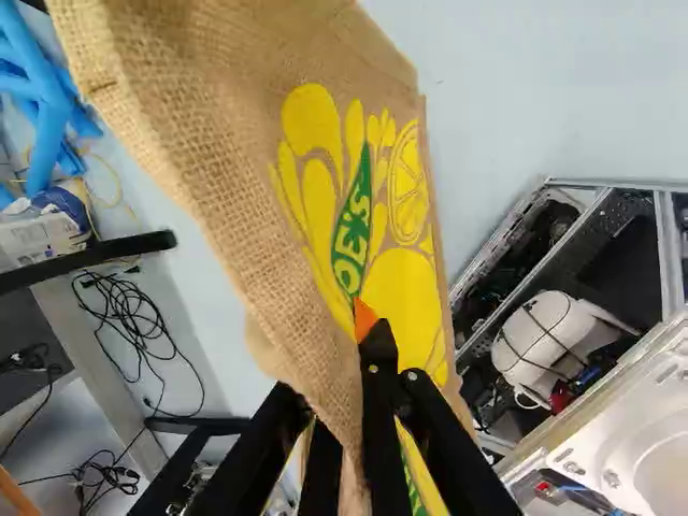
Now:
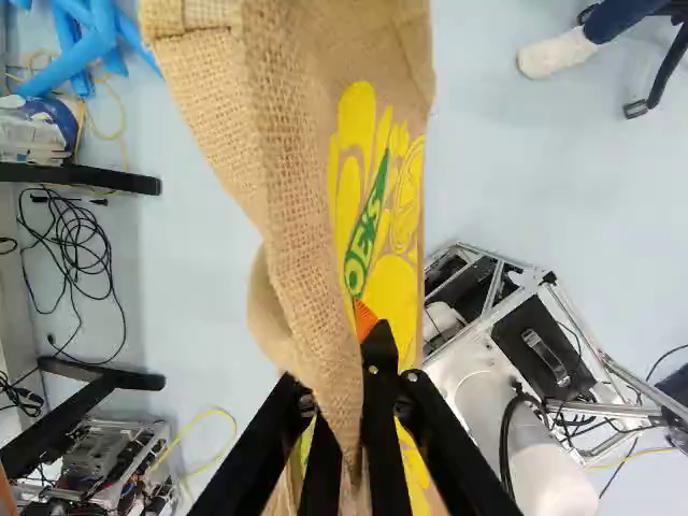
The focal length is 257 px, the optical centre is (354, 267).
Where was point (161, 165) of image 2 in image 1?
[166, 214]
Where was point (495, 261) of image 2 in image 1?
[646, 195]
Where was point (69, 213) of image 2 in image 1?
[114, 289]
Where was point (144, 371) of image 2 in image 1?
[230, 416]
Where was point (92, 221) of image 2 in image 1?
[135, 290]
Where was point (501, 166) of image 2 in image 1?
[586, 37]
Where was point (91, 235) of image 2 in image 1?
[139, 304]
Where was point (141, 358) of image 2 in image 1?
[223, 405]
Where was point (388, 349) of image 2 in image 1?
on the gripper
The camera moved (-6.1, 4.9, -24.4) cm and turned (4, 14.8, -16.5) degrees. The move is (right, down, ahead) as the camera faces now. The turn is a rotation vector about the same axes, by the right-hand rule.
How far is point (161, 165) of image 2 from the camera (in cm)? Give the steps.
Same point in image 1: (166, 214)
Lens distortion: small
Corrected for the turn = (166, 214) rotated by (-4, -14.8, 16.5) degrees = (74, 147)
Parallax in x = 74 - 161 = -87 px
Pixels from centre = 74 - 354 = -280 px
Depth = (focal length × move right - pixels from centre × move ahead) / parallax = (257 × (-6.1) - (-280) × (-24.4)) / (-87) = (-1567.7 - 6832) / (-87) = -8399.7 / (-87) = 96.5 cm
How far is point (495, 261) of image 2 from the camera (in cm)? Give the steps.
Same point in image 1: (646, 195)
Lens distortion: too large to triangulate
Depth by eye ≈ 71.6 cm
